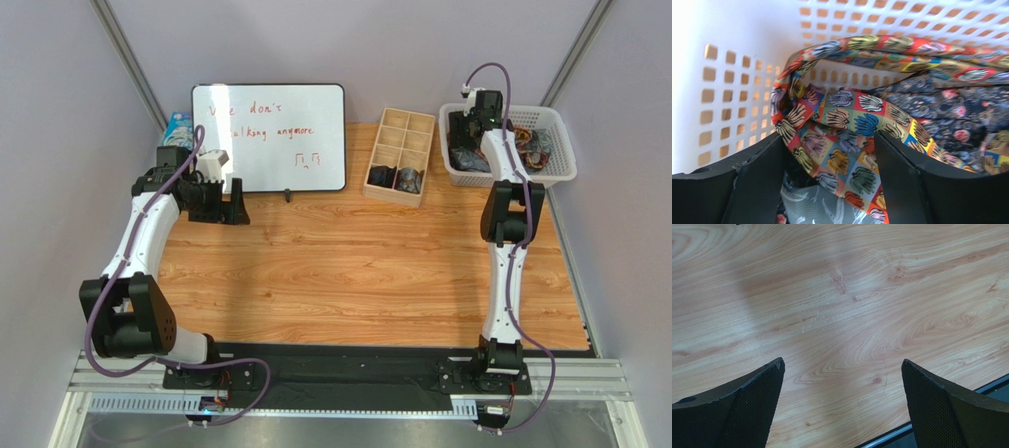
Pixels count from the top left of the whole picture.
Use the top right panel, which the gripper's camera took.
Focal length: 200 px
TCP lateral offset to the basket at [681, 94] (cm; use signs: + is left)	+6.1
